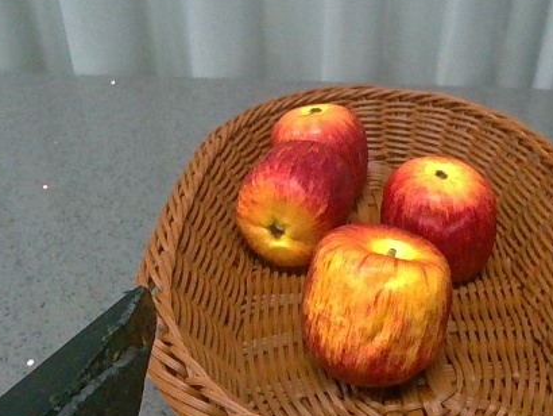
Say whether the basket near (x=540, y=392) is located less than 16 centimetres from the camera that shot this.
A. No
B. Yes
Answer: A
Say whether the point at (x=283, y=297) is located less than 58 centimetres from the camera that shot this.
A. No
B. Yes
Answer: B
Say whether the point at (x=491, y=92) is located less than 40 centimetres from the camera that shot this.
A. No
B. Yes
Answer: A
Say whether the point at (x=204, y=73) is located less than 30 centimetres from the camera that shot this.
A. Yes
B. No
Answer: B
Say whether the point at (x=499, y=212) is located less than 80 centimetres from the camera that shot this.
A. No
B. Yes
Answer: B
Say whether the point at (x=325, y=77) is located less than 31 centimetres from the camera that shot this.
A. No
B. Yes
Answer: A
